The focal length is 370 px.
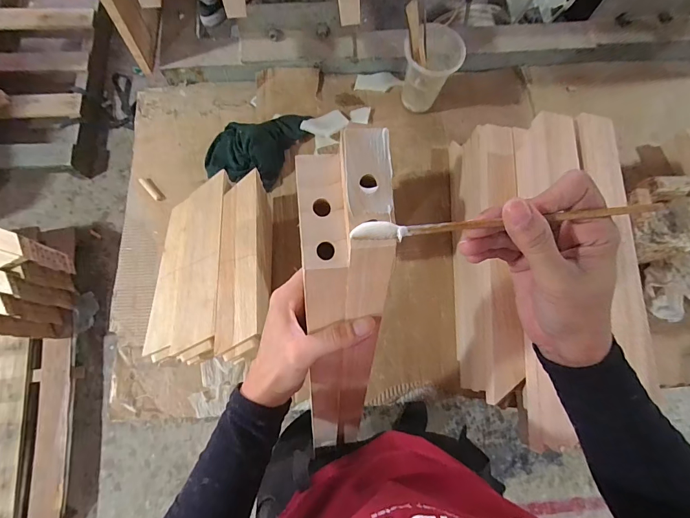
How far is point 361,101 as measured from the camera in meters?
0.814

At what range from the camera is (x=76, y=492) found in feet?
3.945

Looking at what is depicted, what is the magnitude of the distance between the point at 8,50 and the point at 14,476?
60.69 inches

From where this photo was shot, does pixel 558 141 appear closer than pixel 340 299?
No

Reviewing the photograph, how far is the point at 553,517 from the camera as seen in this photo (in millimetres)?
1205

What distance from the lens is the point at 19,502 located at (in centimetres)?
115.0

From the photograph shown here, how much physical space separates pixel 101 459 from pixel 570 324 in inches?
59.29

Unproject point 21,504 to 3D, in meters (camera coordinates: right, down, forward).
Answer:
(-0.999, 0.757, 1.152)

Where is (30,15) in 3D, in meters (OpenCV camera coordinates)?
(-1.177, -0.913, 1.396)

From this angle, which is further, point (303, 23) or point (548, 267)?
point (303, 23)

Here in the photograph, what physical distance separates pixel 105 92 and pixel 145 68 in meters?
0.952

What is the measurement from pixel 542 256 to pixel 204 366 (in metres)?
0.617

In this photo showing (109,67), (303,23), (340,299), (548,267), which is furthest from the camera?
(109,67)

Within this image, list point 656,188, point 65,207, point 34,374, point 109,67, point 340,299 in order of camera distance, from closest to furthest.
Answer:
point 340,299 → point 656,188 → point 34,374 → point 65,207 → point 109,67

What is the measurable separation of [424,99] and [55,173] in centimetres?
139.3

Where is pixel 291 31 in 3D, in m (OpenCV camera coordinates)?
(-0.112, -0.478, 0.784)

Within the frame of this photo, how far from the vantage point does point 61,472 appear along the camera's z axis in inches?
45.19

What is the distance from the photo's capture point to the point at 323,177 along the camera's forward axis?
0.797ft

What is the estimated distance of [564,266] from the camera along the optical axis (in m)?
0.228

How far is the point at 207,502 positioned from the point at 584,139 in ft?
2.101

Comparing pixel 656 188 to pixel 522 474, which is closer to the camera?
pixel 656 188

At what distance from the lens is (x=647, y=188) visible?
0.636 m

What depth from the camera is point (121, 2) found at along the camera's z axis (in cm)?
64.6
